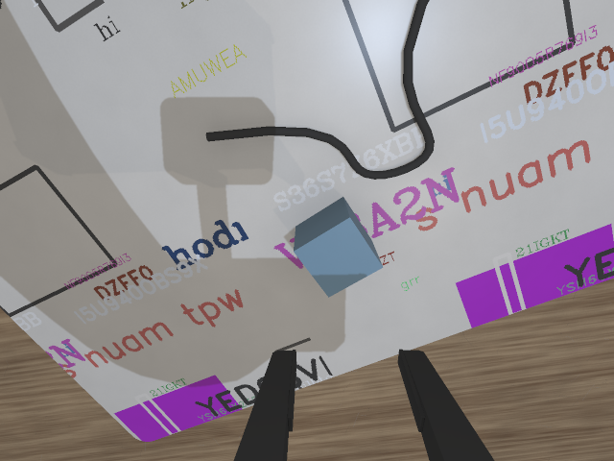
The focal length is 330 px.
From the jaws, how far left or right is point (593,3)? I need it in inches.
Right by 4.8 inches.
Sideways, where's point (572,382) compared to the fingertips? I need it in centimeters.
Right by 19.0 centimeters.
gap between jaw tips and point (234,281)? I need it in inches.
4.9 inches.
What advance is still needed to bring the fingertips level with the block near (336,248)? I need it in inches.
2.7 inches.
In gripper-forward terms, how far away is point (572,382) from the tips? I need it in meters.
0.105 meters.
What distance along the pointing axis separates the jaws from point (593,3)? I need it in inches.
4.1 inches.
